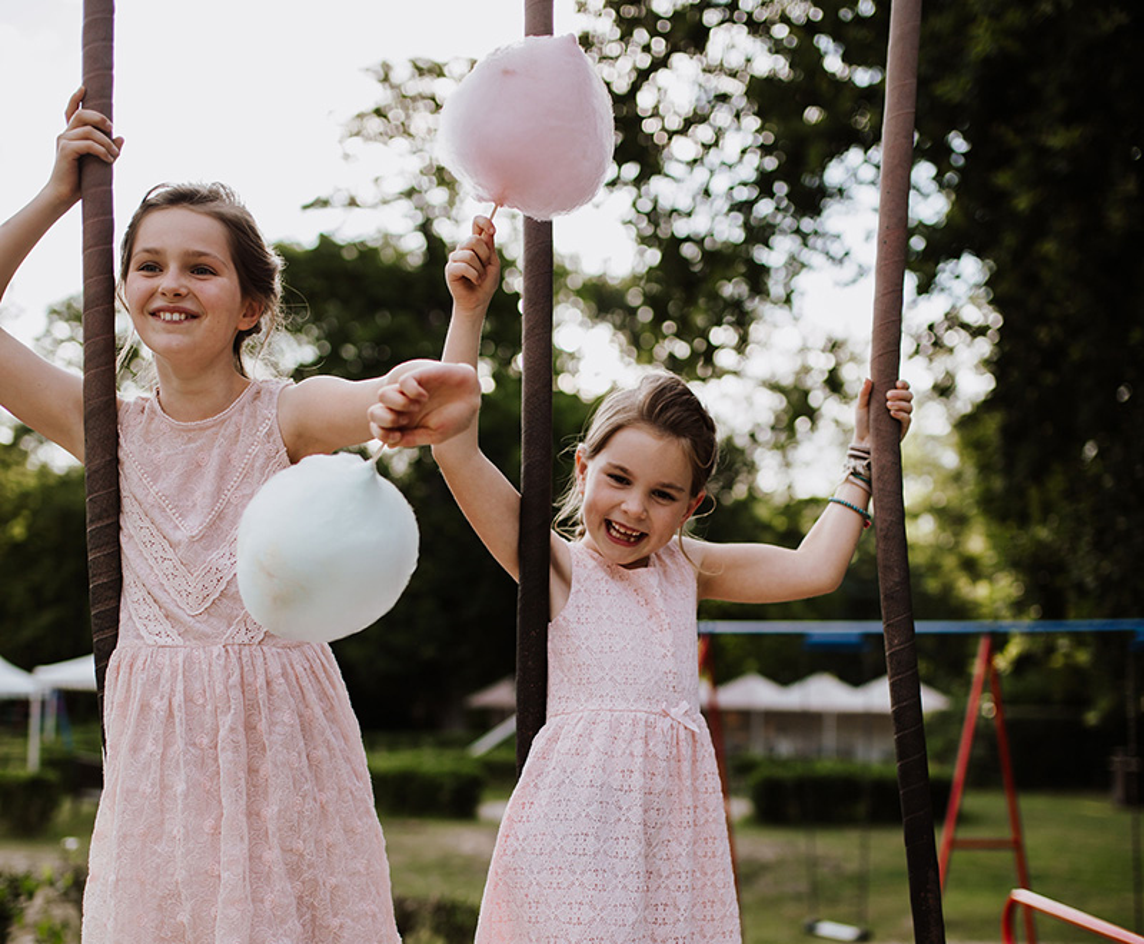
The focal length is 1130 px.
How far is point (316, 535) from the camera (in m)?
1.523
